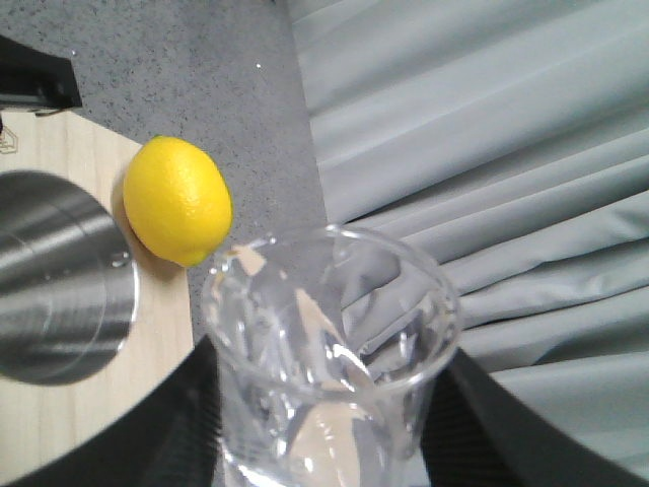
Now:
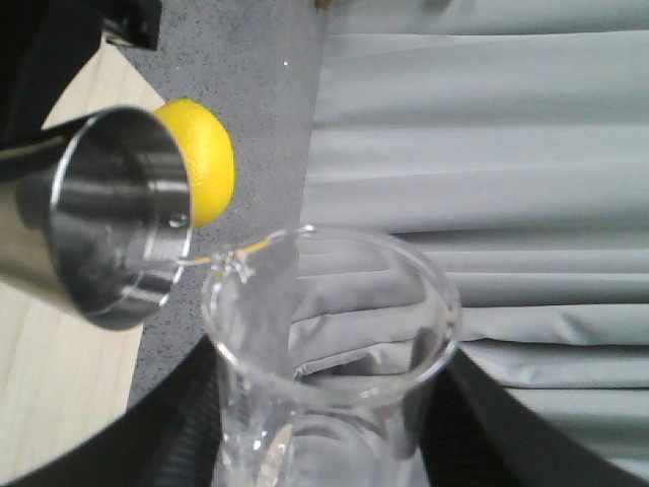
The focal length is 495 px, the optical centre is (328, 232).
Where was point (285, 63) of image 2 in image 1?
[258, 65]
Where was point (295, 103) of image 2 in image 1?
[282, 100]
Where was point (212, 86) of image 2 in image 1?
[190, 114]
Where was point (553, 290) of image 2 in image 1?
[597, 192]
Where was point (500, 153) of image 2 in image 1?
[500, 73]
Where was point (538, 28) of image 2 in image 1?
out of view
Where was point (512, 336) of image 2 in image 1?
[569, 251]
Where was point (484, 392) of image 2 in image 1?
on the gripper
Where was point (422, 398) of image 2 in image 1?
on the gripper
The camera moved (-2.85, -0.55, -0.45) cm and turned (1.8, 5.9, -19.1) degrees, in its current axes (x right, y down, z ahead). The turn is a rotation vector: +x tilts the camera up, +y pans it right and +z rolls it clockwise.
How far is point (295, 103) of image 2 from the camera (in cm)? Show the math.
Match in image 1: (282, 100)
Lens distortion: small
Corrected for the turn = (282, 100) rotated by (-1.8, -5.9, 19.1) degrees = (275, 99)
Parallax in x = 275 - 295 = -20 px
Pixels from centre = 275 - 328 = -53 px
Depth = (focal length * move right - pixels from centre * move ahead) / parallax = (495 * (-2.85) - (-53) * (-0.45)) / (-20) = (-1410.75 - 23.85) / (-20) = -1434.6 / (-20) = 71.7 cm
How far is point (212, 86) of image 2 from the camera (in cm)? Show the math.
Match in image 1: (190, 114)
Lens distortion: small
Corrected for the turn = (190, 114) rotated by (-1.8, -5.9, 19.1) degrees = (181, 79)
Parallax in x = 181 - 212 = -31 px
Pixels from centre = 181 - 328 = -147 px
Depth = (focal length * move right - pixels from centre * move ahead) / parallax = (495 * (-2.85) - (-147) * (-0.45)) / (-31) = (-1410.75 - 66.15) / (-31) = -1476.9 / (-31) = 47.6 cm
